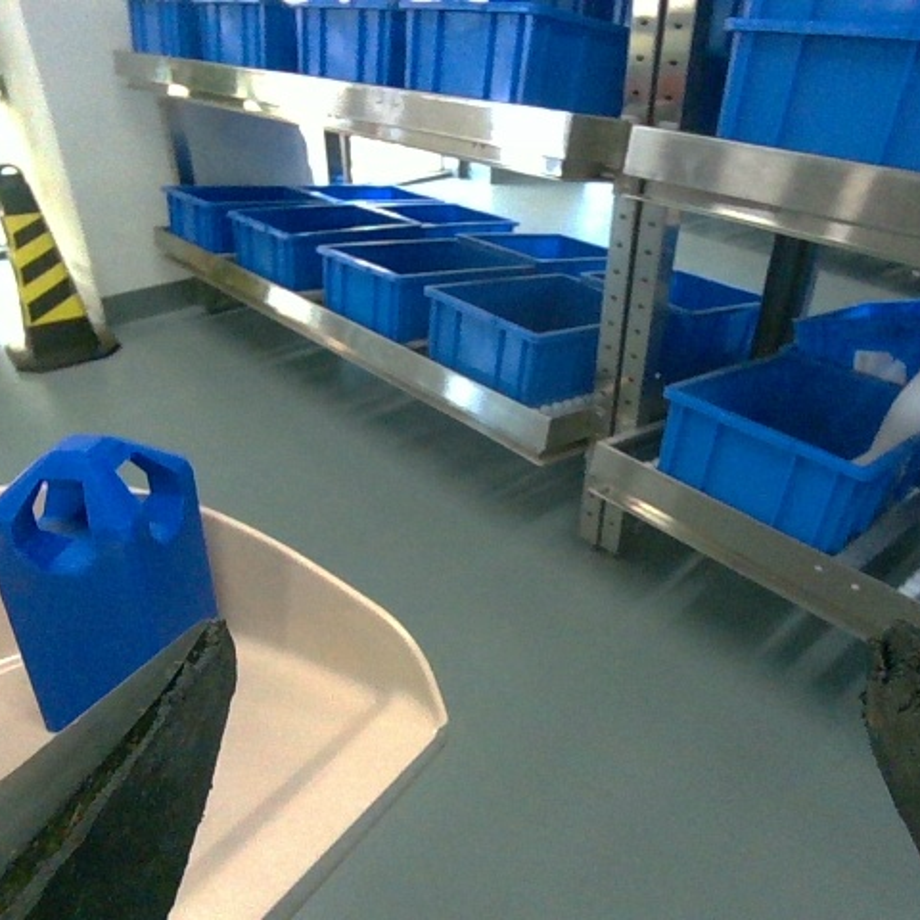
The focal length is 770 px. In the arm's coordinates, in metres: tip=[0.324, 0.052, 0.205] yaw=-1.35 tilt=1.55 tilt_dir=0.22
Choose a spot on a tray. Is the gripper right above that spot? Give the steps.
Tray: at (307, 710)
Going straight down, the gripper lands: below the picture
Error right in the picture: about -0.060 m
Error up in the picture: about 0.097 m
Picture right, in the arm's axes = (cos(yaw), sin(yaw)) = (cos(-1.35), sin(-1.35)) = (0.219, -0.976)
Picture up, in the arm's axes = (-sin(yaw), cos(yaw)) = (0.976, 0.219)
Move = error right * picture right + error up * picture up = -0.060 * (0.219, -0.976) + 0.097 * (0.976, 0.219) = (0.082, 0.080) m
New position = tip + move = (0.324, 0.052) + (0.082, 0.080) = (0.406, 0.132) m
Distance to move = sqrt(0.082^2 + 0.080^2) = 0.115 m
Lined up (within 0.02 m)? 0.115 >= 0.02, so no
